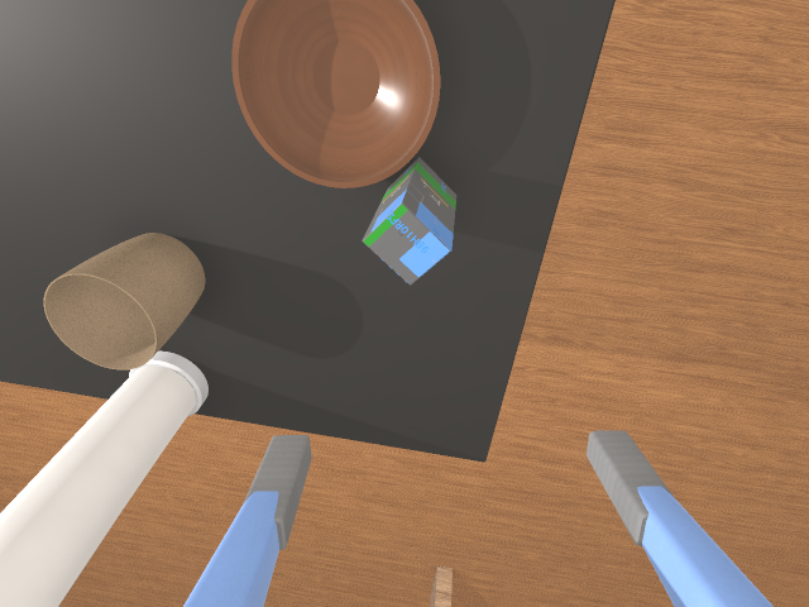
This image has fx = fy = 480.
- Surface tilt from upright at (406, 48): 54 deg
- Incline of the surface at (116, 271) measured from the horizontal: 89 deg
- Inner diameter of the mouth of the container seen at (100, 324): 0.10m
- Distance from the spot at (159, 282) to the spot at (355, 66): 0.25m
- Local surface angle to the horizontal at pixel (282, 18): 39 deg
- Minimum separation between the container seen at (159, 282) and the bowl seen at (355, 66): 0.15m
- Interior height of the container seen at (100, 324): 0.10m
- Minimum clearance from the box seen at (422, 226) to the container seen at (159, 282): 0.21m
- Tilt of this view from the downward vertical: 32 deg
